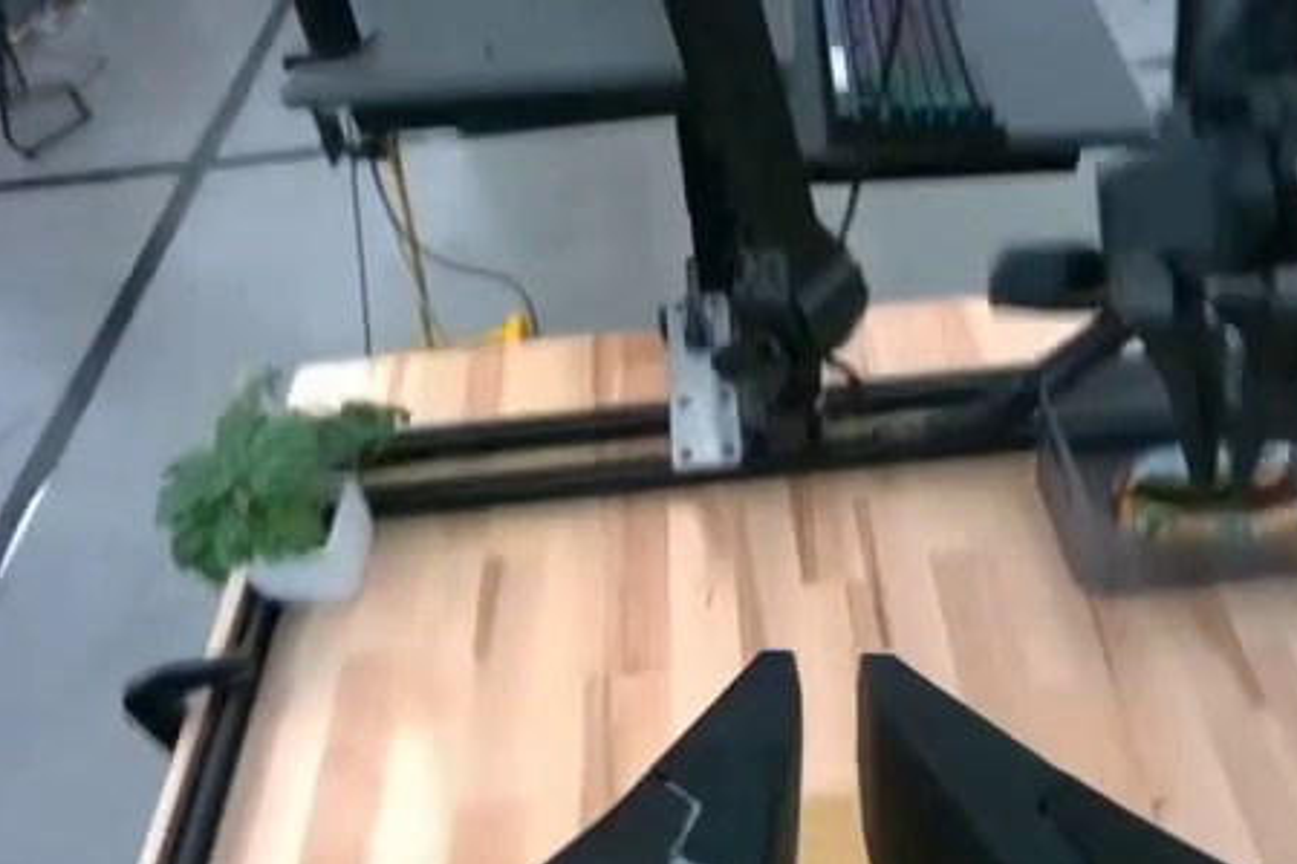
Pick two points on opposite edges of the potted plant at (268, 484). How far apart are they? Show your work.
Physical size ≈ 12.0 cm
Edge pixels: (176, 460), (368, 511)
Apparent size = √((368 - 176)² + (511 - 460)²) = 199 px
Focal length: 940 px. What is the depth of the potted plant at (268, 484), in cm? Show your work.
Distance = focal length × physical size / apparent size = 940 × 12.0 / 199 = 56.7 cm
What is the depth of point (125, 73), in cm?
307.4
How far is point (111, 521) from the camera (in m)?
1.837
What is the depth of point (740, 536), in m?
0.653
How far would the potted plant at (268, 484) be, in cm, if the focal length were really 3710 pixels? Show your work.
Distance = focal length × physical size / apparent size = 3710 × 12.0 / 199 = 223.7 cm
